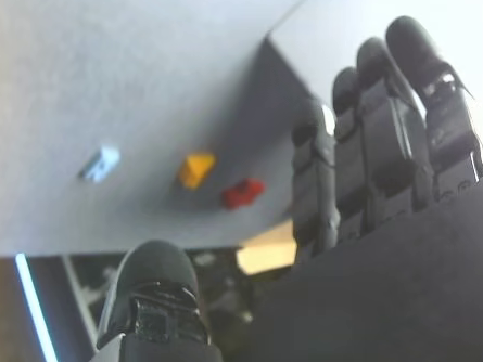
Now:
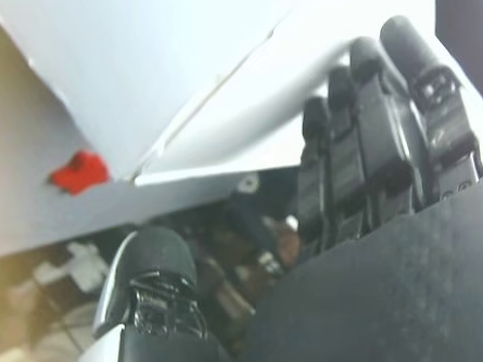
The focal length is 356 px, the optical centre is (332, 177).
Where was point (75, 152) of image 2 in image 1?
[244, 177]
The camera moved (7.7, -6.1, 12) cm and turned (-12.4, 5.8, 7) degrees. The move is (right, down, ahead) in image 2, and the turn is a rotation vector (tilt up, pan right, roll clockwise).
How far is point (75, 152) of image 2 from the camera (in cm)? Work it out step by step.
Same point in image 1: (244, 177)
Lens distortion: small
With the camera's turn undone = (244, 177) rotated by (12.4, -5.8, -7) degrees = (198, 111)
Shift in x = 198 - 75 = 123 px
Pixels from centre = 198 - 332 = -134 px
Depth = (focal length * move right - pixels from centre * move ahead) / shift = (356 * 7.7 - (-134) * 12) / 123 = (2741.2 - (-1608)) / 123 = 4349.2 / 123 = 35.4 cm
